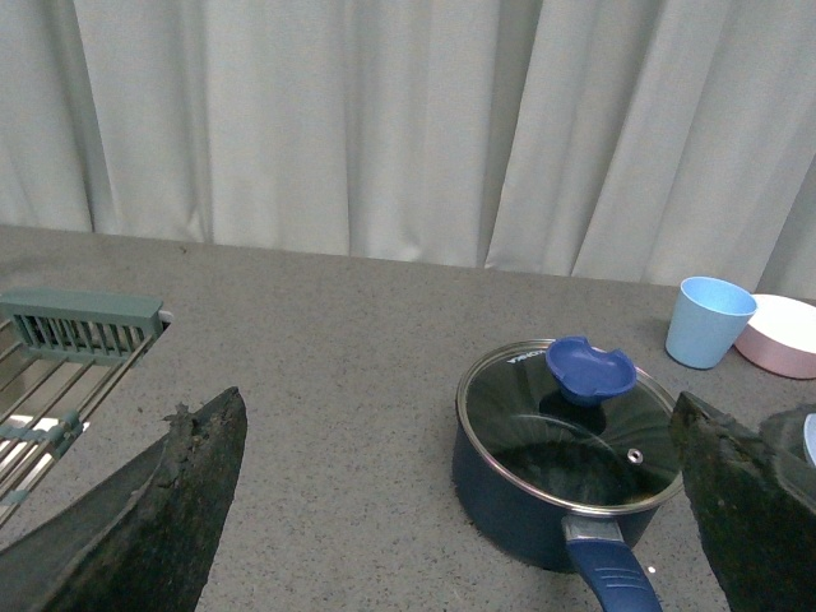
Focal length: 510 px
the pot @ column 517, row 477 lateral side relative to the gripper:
right
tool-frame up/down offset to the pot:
down by 185mm
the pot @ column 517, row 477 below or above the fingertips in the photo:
below
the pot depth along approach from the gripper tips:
149mm
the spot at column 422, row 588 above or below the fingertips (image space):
below
